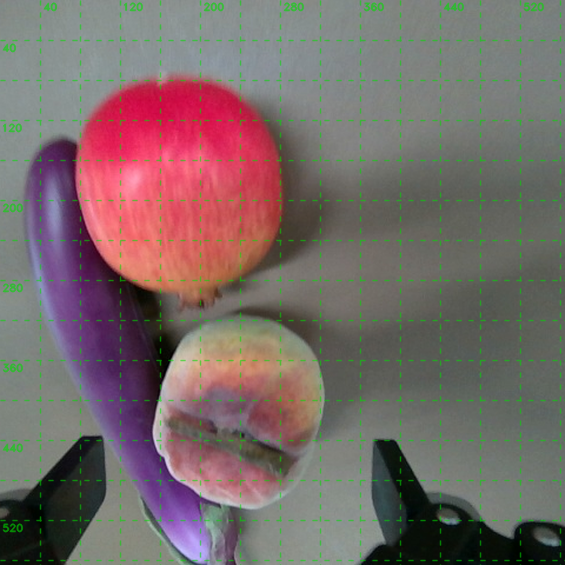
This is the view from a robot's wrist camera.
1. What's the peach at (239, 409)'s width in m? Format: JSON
{"result_m": 0.064}
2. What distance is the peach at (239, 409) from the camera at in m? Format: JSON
{"result_m": 0.171}
